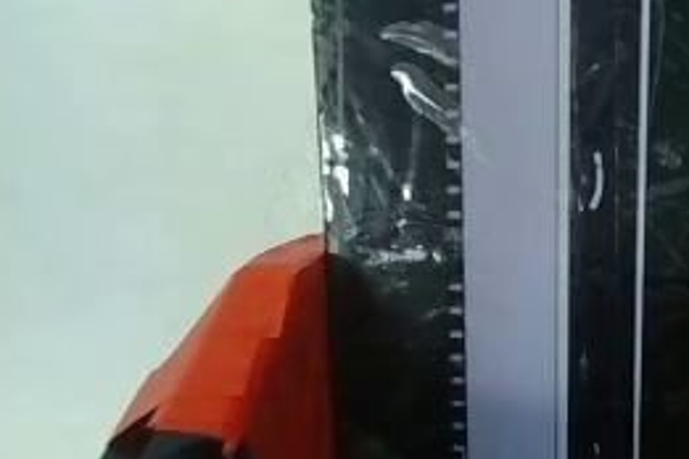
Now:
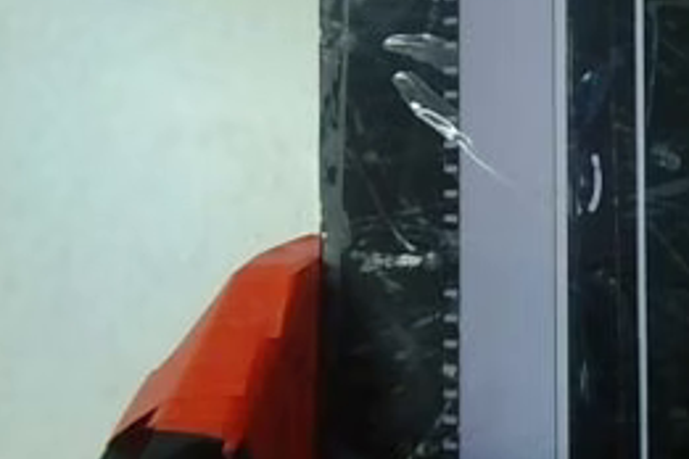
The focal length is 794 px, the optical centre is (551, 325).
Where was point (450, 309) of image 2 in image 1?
moved
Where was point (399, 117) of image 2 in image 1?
moved
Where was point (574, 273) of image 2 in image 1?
moved
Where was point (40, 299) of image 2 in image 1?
out of view
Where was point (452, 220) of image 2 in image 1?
moved
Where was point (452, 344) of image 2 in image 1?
moved
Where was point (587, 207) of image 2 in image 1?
moved
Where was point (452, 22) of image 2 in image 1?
moved
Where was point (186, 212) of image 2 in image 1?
out of view
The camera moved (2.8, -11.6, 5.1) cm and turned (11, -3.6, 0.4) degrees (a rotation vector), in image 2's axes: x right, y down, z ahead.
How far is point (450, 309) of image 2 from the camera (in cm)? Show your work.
Same point in image 1: it moved, so can't triangulate
Depth by eye ≈ 10.5 cm
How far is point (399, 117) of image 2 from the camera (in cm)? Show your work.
Same point in image 1: it moved, so can't triangulate
Depth by eye ≈ 10.7 cm
